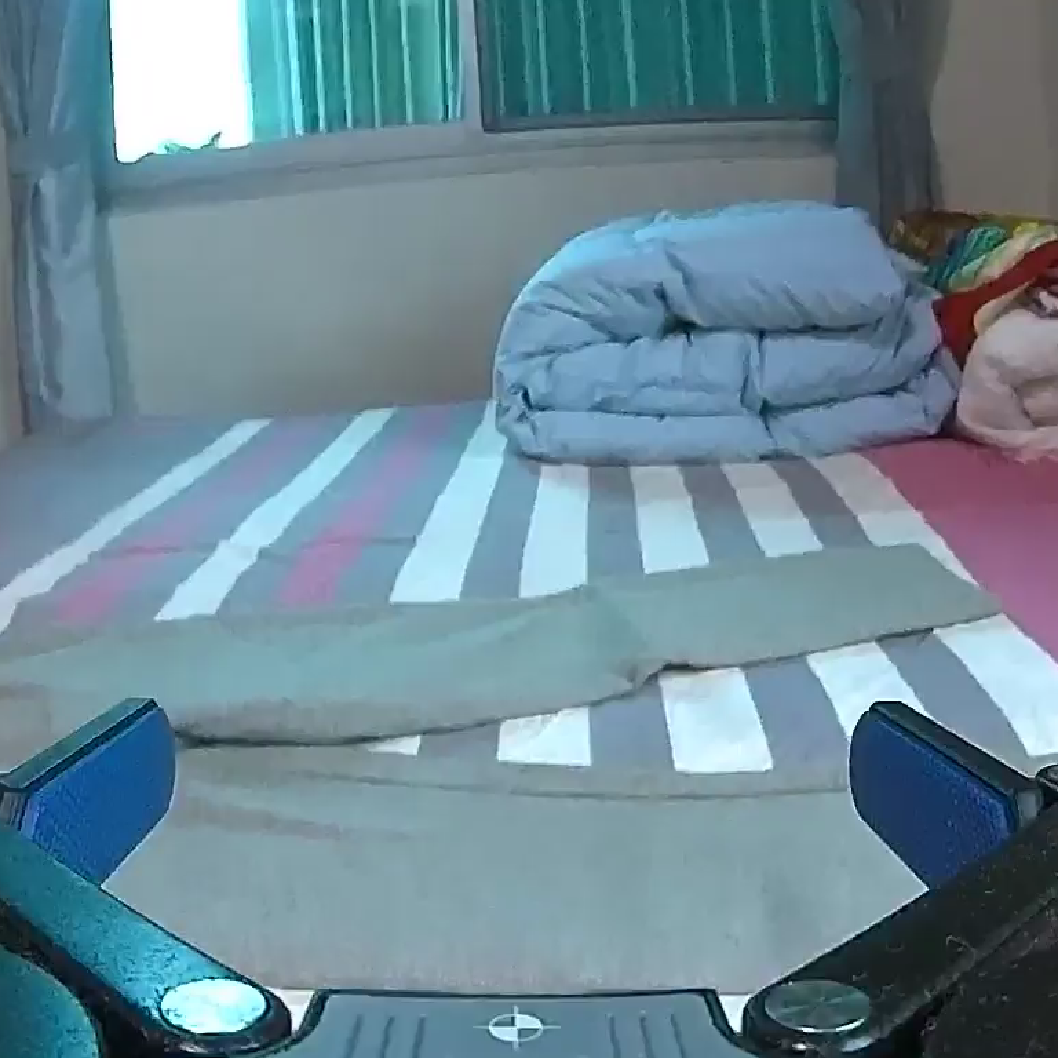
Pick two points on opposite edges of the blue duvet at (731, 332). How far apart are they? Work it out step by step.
Physical size ≈ 51.3 cm
Edges: (499, 344), (934, 322)
Size in pixels = √((934 − 499)² + (344 − 322)²) = 436 px
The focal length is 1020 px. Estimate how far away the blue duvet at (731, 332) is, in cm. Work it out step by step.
Depth = focal length × physical size / size in pixels = 1020 × 51.3 / 436 = 120.0 cm
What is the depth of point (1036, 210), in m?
1.865
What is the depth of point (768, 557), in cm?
82.5
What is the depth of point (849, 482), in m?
1.013
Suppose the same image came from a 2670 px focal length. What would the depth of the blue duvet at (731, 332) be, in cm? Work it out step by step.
Depth = focal length × physical size / size in pixels = 2670 × 51.3 / 436 = 314.2 cm
